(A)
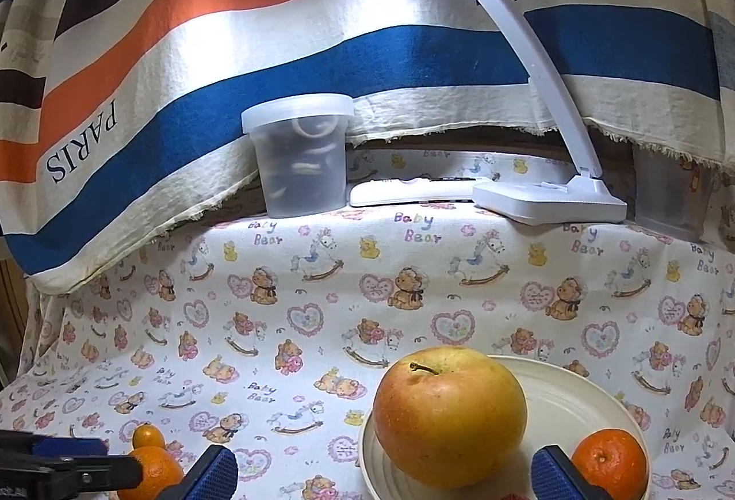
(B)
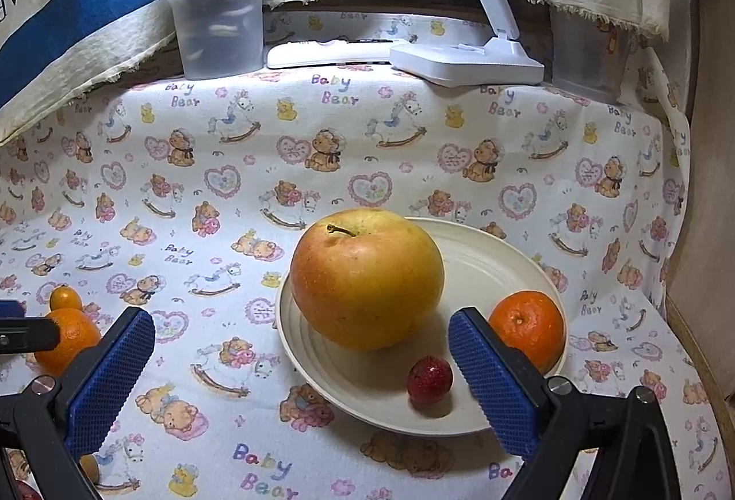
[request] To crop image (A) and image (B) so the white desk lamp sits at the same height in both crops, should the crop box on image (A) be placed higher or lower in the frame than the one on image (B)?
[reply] lower
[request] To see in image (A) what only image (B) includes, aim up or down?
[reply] down
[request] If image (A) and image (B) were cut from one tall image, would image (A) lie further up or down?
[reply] up
